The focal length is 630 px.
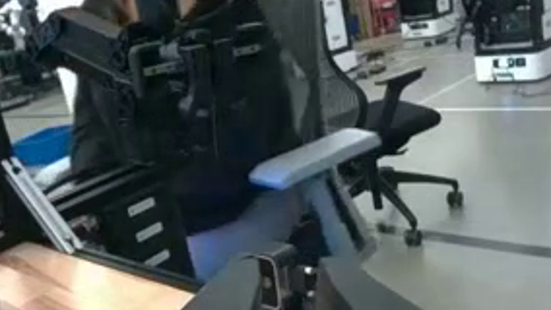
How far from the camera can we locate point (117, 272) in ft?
1.626

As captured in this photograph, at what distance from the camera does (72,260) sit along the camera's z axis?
52.3 centimetres

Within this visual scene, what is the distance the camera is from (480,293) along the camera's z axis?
1.692 meters

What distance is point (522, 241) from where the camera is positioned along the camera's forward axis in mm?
1919

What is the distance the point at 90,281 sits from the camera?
0.486 m

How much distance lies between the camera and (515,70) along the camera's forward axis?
347.6 cm
